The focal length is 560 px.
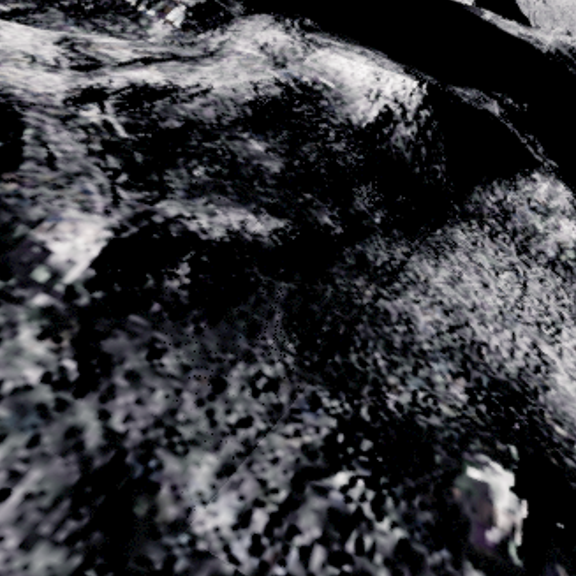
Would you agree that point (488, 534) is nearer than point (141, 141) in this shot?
Yes

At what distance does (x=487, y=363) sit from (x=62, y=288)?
1327 millimetres

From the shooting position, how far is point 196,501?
1198 millimetres

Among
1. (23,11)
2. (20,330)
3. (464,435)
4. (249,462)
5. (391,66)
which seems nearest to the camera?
(249,462)

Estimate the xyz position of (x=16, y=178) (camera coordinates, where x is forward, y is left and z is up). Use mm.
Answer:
(1791, 731, 281)

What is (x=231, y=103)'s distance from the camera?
2.62 metres

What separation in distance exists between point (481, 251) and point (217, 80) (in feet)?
4.63

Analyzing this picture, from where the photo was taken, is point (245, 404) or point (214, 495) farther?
point (245, 404)

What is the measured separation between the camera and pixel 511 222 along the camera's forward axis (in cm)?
288

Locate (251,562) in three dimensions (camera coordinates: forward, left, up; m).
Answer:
(1.11, 0.08, -0.56)

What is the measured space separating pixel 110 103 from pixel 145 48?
2.60ft

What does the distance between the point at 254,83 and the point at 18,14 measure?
1.16m

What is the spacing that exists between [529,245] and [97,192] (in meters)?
1.99

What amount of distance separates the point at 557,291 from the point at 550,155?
72.1 inches

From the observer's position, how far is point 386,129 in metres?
3.01

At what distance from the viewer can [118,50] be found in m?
2.81

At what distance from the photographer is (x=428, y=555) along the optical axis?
119 cm

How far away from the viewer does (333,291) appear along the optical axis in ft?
6.31

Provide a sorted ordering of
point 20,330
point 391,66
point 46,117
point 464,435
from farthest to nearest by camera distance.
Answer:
point 391,66
point 46,117
point 464,435
point 20,330

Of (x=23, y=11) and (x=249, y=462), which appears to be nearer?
(x=249, y=462)

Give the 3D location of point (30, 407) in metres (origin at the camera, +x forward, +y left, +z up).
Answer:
(1.27, 0.53, -0.26)

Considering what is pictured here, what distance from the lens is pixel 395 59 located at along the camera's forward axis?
4.32 m

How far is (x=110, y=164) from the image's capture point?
201cm
